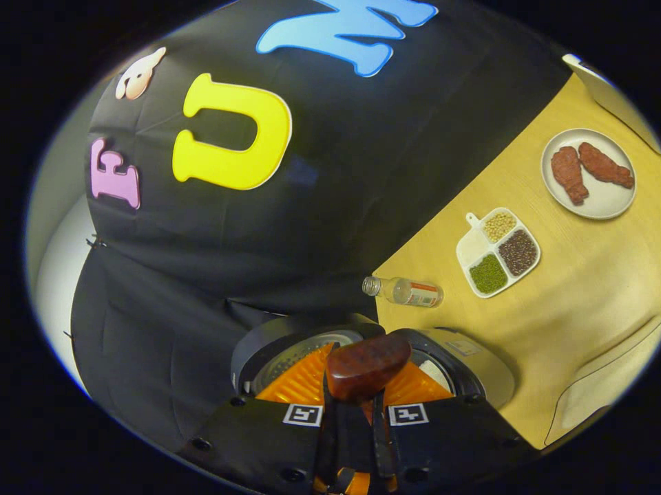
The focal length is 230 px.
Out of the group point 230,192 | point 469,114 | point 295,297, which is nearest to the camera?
point 469,114

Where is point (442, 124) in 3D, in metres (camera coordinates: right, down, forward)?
(0.241, -0.319, 0.375)

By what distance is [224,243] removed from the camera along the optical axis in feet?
2.363

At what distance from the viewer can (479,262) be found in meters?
0.370

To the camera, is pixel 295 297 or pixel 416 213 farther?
pixel 295 297

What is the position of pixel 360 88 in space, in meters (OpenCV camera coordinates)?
(0.050, -0.375, 0.340)

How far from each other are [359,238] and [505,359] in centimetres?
54.9

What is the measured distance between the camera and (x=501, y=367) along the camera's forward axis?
8.22 inches

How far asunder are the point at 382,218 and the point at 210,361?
0.939m

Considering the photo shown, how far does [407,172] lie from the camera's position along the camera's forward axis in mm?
489

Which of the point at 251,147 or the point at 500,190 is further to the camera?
the point at 251,147

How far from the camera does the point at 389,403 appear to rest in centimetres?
7.0

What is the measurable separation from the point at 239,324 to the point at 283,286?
303 millimetres

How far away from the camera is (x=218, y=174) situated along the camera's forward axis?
503 mm

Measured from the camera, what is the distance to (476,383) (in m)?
0.174

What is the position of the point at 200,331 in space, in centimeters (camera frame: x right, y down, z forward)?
(-59.3, 41.4, 79.9)

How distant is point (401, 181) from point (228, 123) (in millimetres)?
459

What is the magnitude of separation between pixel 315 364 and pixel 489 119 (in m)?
0.605

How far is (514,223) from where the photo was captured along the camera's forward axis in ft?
1.004

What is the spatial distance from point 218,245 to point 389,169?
0.628m

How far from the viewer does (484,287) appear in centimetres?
34.1

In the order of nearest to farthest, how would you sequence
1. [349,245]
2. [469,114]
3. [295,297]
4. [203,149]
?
1. [469,114]
2. [203,149]
3. [349,245]
4. [295,297]

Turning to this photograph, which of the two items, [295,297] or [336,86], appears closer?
[336,86]
